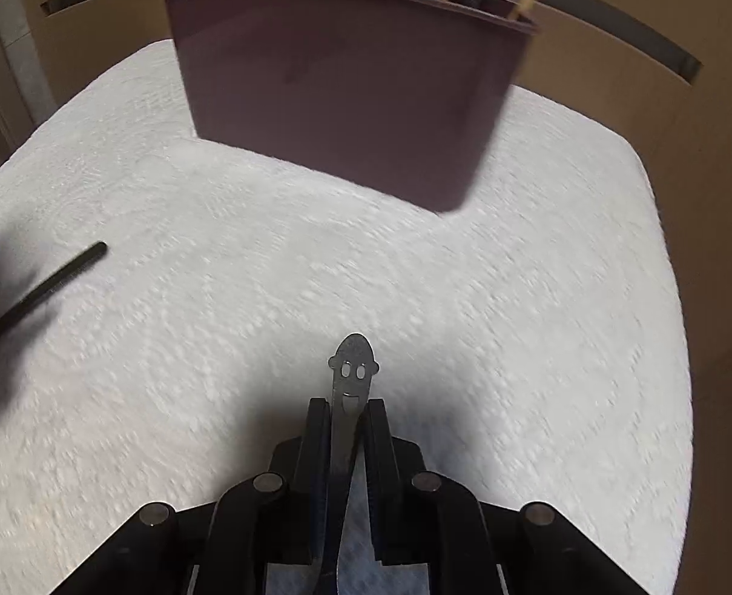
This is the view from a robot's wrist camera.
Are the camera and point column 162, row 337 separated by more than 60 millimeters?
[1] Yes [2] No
[1] Yes
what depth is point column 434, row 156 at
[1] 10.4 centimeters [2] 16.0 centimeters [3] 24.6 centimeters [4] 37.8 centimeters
[2] 16.0 centimeters
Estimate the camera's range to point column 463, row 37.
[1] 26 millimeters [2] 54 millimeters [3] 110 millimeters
[3] 110 millimeters
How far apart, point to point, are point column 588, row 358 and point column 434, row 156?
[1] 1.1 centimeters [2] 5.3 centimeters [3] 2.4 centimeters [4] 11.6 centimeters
[4] 11.6 centimeters
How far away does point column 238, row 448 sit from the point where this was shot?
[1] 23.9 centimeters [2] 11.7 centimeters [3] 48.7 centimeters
[2] 11.7 centimeters
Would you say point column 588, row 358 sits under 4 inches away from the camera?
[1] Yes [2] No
[2] No
